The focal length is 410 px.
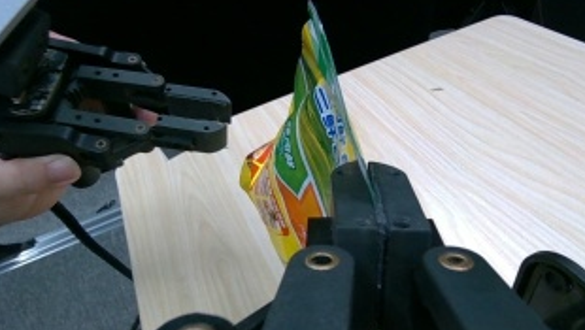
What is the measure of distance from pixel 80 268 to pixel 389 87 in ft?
3.57

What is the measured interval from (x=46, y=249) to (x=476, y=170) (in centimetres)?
131.9

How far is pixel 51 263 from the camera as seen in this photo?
1254mm

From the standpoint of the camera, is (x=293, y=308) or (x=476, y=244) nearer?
(x=293, y=308)

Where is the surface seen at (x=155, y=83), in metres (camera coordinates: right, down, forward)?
(-0.085, -0.051, 0.268)

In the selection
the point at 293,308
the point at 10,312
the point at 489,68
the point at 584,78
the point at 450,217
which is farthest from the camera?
the point at 10,312

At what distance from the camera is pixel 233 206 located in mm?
404

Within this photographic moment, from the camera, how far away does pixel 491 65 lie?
505 mm

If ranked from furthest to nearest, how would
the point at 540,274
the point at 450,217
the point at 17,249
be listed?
1. the point at 17,249
2. the point at 450,217
3. the point at 540,274

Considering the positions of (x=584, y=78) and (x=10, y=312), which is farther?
(x=10, y=312)

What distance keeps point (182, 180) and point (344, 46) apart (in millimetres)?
1079

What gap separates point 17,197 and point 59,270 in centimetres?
112.3

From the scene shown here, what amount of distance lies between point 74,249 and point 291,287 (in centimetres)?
139.5

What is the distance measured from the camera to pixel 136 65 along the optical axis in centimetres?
27.6

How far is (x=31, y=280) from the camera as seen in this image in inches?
48.08

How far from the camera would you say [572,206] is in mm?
324

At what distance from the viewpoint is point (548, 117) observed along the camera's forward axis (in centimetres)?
41.1

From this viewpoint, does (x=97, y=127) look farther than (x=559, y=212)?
No

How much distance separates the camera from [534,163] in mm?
368

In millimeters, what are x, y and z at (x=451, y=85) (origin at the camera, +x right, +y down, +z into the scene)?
(196, -97, 488)

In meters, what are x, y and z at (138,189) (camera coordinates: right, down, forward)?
(-0.162, 0.026, 0.453)

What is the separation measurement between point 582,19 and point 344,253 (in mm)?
1708

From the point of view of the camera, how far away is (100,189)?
1453 millimetres
